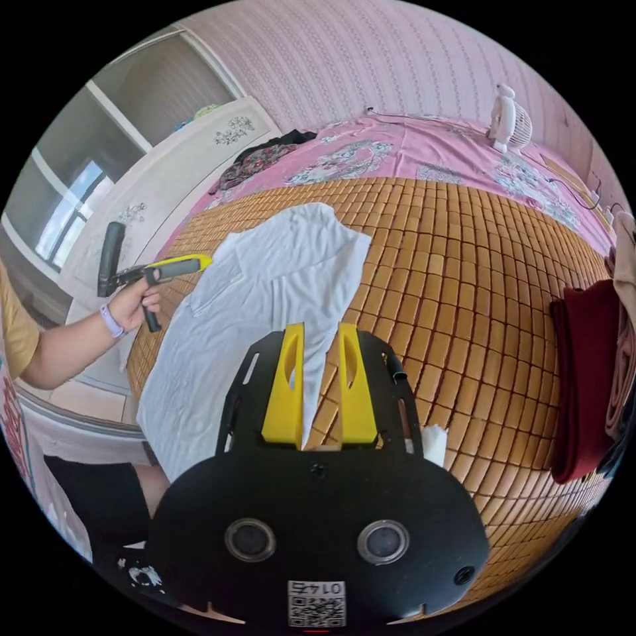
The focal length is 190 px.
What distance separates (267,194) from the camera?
1.789 ft

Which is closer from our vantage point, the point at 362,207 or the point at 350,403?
the point at 350,403

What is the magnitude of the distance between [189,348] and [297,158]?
35.21 inches

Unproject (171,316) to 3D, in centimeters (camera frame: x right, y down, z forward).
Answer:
(-45.3, -2.8, 46.5)

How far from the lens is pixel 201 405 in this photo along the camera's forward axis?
0.291 meters

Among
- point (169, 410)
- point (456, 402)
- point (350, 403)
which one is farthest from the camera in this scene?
point (169, 410)

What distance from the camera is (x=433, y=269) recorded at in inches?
9.23

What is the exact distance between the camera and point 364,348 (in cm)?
9.3

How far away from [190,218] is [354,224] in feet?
3.717

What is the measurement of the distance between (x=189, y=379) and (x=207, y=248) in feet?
1.462

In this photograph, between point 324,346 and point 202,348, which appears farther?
point 202,348

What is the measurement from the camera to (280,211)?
42.4 cm

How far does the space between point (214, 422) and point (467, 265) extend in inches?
18.72

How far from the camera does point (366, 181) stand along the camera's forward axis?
14.87 inches

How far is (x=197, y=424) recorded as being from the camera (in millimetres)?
277

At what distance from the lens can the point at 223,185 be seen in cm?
84.7

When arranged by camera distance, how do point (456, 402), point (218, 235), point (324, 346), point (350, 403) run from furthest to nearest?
point (218, 235)
point (324, 346)
point (456, 402)
point (350, 403)

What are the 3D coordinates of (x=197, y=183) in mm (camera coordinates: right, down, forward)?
(-830, -960, 881)

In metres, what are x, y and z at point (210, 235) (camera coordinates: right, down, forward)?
(-0.411, -0.338, 0.585)

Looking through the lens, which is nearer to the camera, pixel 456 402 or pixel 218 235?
pixel 456 402

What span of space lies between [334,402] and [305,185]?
59.6 centimetres

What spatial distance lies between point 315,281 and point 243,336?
0.159 metres

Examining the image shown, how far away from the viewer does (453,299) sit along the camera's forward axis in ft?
0.686
